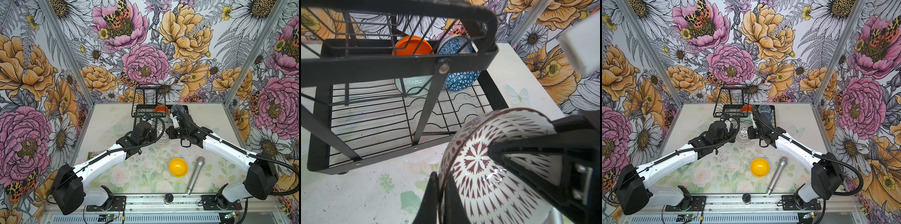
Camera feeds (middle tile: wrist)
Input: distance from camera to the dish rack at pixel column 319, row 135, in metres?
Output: 0.11 m
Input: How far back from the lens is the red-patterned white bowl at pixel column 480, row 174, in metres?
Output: 0.14 m
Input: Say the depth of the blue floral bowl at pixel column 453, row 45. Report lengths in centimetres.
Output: 40 cm
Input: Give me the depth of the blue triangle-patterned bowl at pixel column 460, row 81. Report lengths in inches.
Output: 16 in
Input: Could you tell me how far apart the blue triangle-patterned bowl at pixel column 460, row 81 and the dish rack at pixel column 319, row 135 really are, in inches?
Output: 14 in
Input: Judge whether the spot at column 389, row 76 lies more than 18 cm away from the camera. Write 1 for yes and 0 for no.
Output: 0
